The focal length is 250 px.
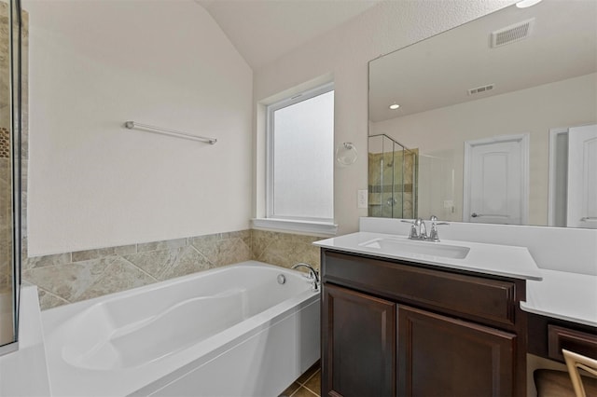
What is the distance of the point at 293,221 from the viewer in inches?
87.3

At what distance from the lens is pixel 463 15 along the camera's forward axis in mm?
1397

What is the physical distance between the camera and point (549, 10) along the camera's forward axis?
3.89 feet

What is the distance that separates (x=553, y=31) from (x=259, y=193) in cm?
218

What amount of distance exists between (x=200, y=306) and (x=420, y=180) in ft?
5.74

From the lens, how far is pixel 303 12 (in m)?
1.86

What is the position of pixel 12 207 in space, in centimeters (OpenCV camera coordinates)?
(-133, 4, 117)

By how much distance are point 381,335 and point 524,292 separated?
0.55 metres

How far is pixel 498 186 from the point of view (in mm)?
1298

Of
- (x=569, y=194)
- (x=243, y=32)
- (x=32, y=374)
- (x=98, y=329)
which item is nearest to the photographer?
(x=32, y=374)

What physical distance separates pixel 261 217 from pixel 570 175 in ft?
6.91

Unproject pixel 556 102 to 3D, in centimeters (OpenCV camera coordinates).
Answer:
(120, -45, 117)

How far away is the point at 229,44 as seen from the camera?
229 centimetres

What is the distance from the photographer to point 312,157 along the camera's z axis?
2234 millimetres

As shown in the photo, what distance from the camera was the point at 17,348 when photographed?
2.63 feet

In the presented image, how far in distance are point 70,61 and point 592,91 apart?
2636 mm

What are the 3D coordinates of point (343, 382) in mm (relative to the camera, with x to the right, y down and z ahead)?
(219, 893, 1222)

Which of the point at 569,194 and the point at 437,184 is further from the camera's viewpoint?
the point at 437,184

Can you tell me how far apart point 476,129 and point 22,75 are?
2393 mm

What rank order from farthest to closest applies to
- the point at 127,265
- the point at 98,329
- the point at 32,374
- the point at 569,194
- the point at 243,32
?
the point at 243,32, the point at 127,265, the point at 98,329, the point at 569,194, the point at 32,374

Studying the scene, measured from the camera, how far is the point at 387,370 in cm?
107

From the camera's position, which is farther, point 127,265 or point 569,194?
point 127,265
